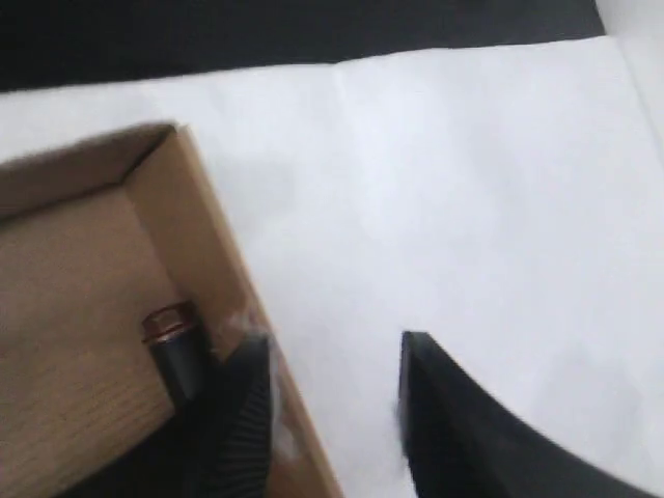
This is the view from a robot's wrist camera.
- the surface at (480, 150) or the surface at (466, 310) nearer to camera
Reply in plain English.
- The nearer one is the surface at (466, 310).
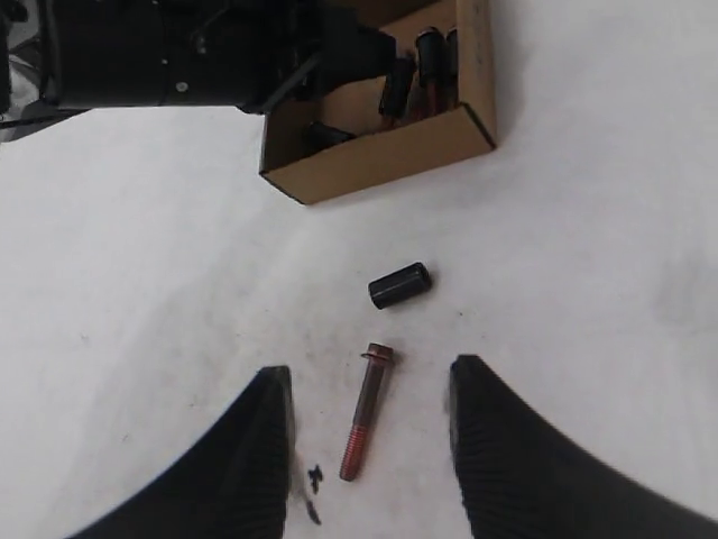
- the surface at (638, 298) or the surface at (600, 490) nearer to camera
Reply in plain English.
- The nearer one is the surface at (600, 490).
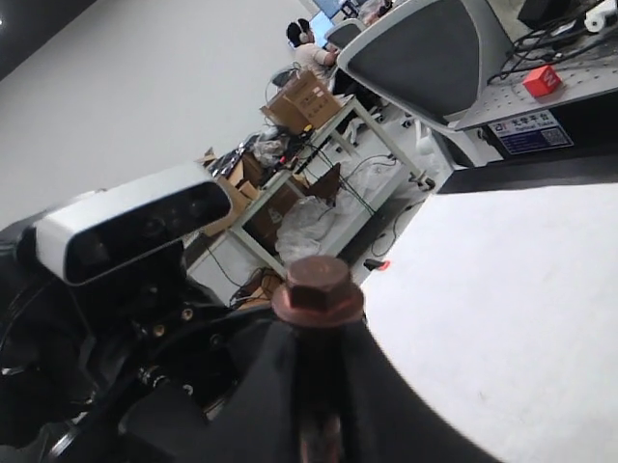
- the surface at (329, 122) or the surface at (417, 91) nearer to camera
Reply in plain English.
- The nearer one is the surface at (417, 91).
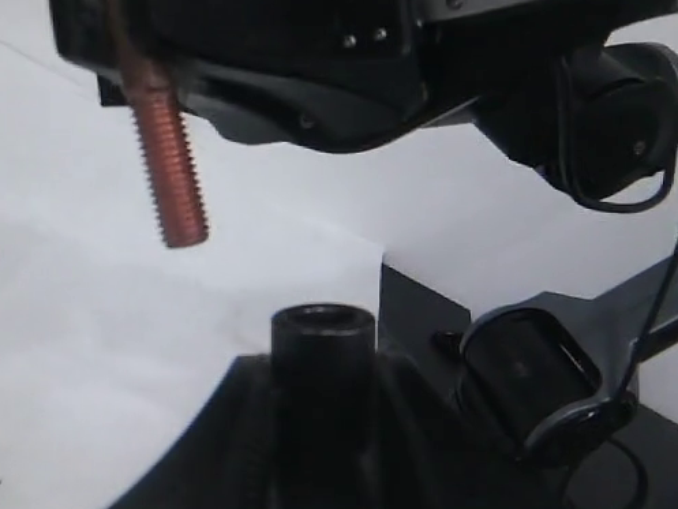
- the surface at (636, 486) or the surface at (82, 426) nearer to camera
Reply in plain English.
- The nearer one is the surface at (82, 426).
